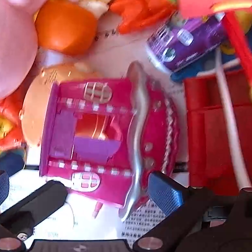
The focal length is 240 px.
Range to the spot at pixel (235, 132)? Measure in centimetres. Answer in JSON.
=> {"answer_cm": 13.8}
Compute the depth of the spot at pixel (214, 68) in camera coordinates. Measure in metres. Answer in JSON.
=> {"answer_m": 0.167}
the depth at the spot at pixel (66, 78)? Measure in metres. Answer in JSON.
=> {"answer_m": 0.216}
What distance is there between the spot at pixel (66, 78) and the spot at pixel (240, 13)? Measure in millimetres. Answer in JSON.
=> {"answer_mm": 159}
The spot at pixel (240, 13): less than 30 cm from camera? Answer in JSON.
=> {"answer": true}
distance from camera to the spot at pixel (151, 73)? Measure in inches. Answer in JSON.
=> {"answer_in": 8.8}
